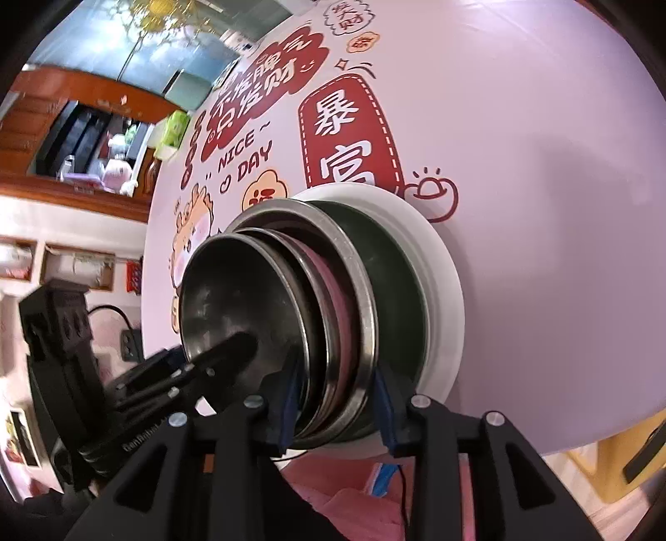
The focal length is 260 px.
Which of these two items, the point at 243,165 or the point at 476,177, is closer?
the point at 476,177

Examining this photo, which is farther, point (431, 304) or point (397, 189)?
point (397, 189)

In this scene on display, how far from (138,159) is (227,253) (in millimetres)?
1810

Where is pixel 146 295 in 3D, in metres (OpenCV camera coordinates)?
(-0.501, 0.023, 0.544)

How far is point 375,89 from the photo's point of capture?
0.202m

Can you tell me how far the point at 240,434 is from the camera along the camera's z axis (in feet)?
0.201

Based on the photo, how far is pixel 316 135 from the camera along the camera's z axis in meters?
0.240

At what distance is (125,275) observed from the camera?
132.0 centimetres

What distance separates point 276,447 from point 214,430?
23mm

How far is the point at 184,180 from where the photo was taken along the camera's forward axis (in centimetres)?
45.9

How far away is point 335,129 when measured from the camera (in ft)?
0.740

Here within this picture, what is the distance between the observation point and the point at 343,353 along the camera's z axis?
10.3 cm

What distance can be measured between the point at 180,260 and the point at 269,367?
0.366 metres

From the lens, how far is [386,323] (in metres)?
0.121

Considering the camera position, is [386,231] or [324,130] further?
[324,130]

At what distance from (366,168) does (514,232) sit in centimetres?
13.1

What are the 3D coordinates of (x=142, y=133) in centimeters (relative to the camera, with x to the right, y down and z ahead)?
(-138.8, -111.3, 119.3)
